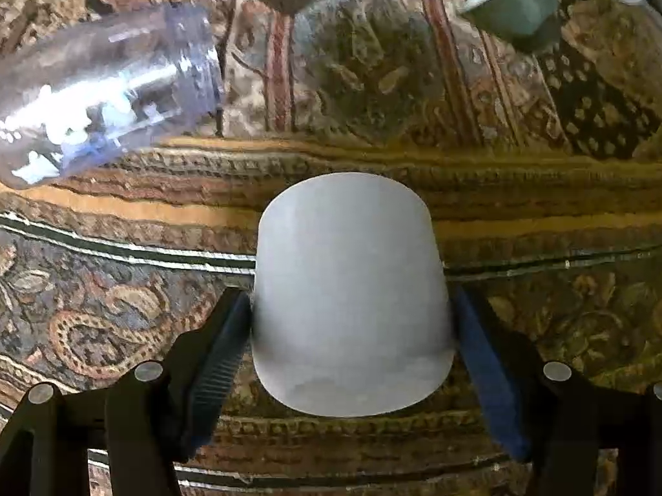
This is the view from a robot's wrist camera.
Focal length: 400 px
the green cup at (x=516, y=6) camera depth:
21 cm
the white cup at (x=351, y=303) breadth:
6 cm
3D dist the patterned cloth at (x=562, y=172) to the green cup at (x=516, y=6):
10 cm
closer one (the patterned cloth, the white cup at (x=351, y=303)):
The white cup
